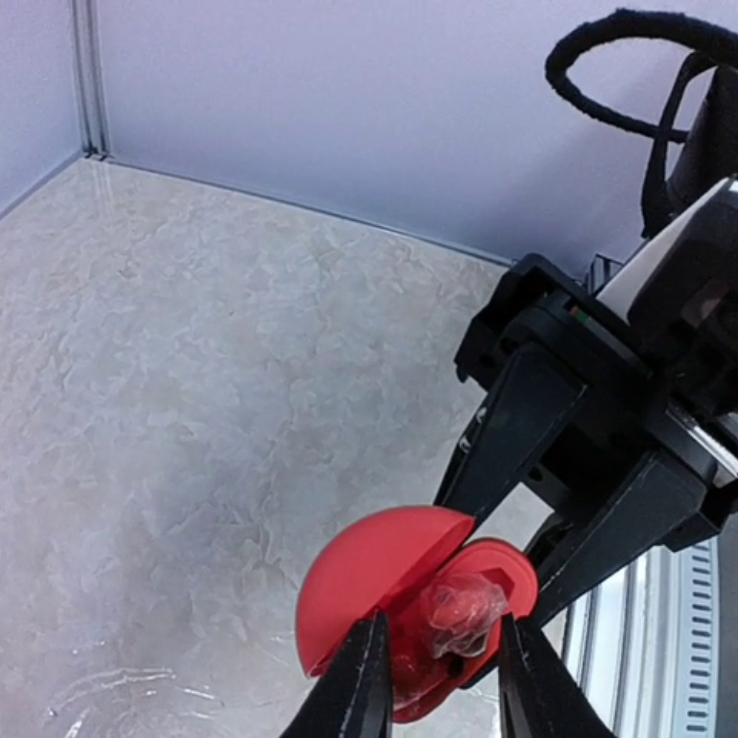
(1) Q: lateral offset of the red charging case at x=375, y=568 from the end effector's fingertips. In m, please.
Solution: left by 0.012 meters
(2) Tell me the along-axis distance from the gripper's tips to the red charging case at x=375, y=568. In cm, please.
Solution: 0.7 centimeters
